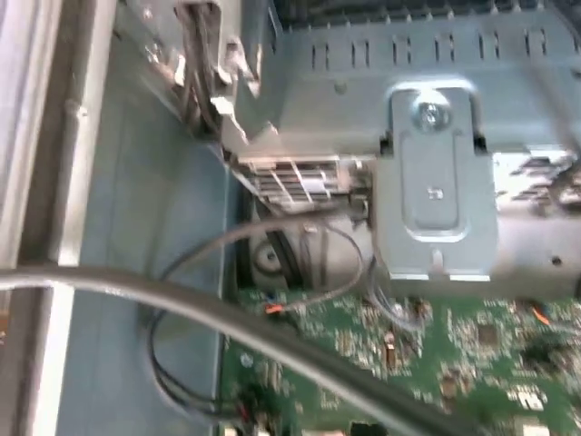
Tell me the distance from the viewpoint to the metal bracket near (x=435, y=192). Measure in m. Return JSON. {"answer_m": 0.135}
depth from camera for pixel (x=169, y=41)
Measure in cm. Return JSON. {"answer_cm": 13.4}
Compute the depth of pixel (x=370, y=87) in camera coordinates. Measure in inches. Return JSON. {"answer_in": 5.7}
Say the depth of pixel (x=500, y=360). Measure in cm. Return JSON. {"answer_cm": 19.5}
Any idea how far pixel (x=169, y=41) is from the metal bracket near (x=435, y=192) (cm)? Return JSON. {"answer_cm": 11.5}
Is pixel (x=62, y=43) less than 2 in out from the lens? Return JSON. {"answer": false}
